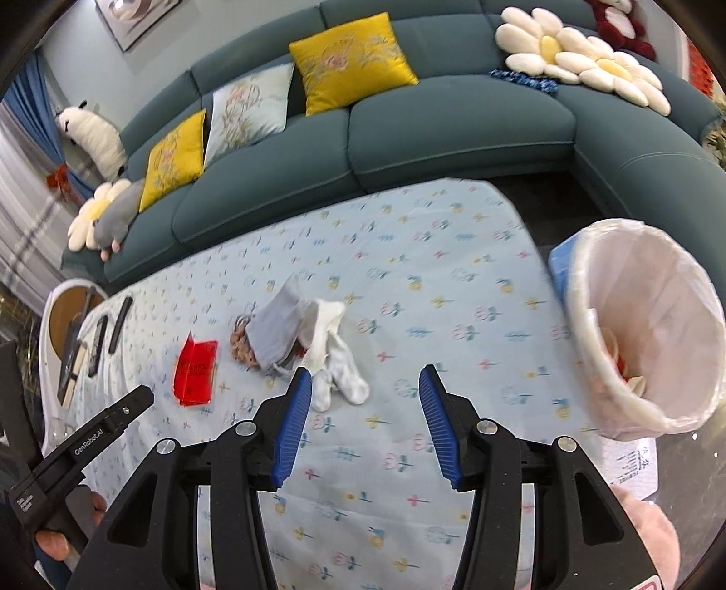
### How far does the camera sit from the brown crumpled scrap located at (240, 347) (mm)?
Its depth is about 309 millimeters.

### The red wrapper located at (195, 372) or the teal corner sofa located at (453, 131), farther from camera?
The teal corner sofa is more distant.

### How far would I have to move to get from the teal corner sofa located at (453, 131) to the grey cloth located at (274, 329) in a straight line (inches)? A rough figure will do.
Looks like 26 inches.

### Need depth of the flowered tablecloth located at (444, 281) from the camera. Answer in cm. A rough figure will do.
Around 29 centimeters.

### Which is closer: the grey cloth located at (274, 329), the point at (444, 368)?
The point at (444, 368) sits closer.

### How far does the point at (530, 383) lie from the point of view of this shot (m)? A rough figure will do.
That's 0.21 meters.

